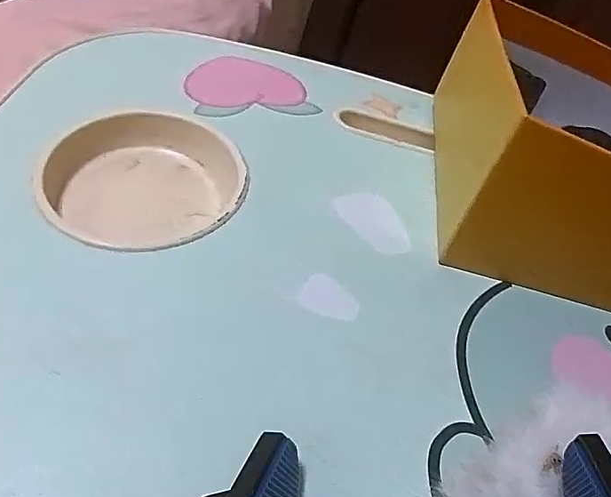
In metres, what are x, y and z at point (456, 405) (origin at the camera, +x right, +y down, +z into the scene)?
(0.044, 0.046, 0.152)

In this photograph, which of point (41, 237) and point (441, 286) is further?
point (441, 286)

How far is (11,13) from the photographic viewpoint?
469mm

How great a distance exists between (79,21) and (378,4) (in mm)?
498

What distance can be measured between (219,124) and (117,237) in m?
0.075

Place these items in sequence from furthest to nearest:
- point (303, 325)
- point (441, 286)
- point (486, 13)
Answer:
point (486, 13)
point (441, 286)
point (303, 325)

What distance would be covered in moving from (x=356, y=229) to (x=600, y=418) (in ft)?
0.360

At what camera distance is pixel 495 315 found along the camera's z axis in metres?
0.182

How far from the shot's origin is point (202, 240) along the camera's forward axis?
0.178 meters

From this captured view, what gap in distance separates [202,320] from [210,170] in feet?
0.245

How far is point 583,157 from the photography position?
0.507ft

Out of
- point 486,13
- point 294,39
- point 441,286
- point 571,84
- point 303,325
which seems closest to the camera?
point 303,325

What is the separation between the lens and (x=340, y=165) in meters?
0.223

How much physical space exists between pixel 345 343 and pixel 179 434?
0.057m

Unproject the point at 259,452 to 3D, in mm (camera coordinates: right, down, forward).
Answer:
(-11, 43, 112)

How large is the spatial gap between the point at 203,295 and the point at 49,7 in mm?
478

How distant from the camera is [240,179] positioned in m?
0.201

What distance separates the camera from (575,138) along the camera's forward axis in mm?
151

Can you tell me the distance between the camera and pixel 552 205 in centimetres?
17.0

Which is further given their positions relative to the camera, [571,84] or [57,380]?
[571,84]

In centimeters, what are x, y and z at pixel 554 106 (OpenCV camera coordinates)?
(13.1, -8.1, 26.8)

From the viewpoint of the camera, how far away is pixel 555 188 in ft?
0.543

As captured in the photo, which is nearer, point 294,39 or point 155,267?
point 155,267
